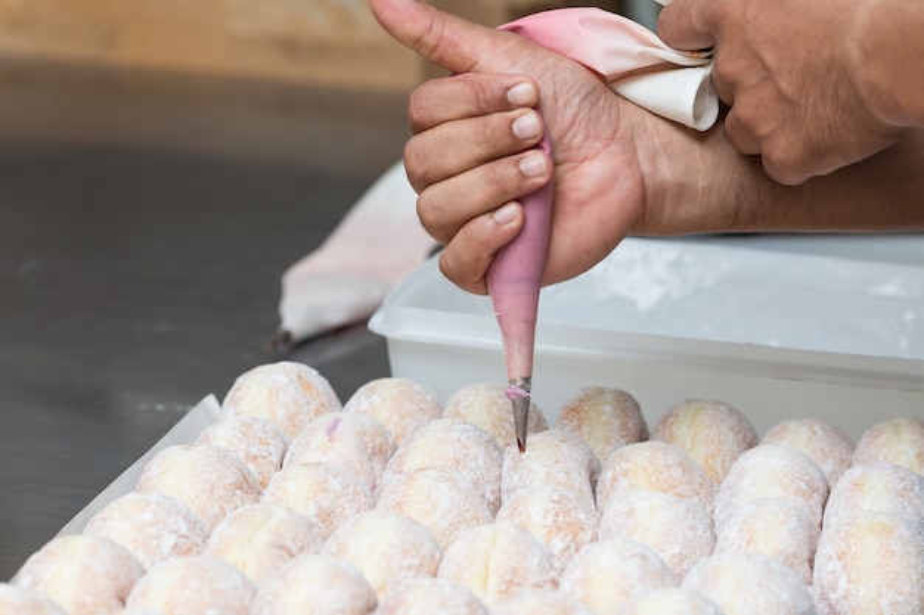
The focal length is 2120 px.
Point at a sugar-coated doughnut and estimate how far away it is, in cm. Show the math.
Position in the image: (201, 480)
Opposite edges: (145, 466), (259, 493)
Size in the image = sqrt((259 - 145)**2 + (493 - 466)**2) = 117 px
True size ~ 7.0 cm
Distance = focal length * true size / size in the image = 2120 * 7.0 / 117 = 126.8 cm
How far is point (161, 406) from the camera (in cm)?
162.0
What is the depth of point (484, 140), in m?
1.300
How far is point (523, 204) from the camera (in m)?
1.306
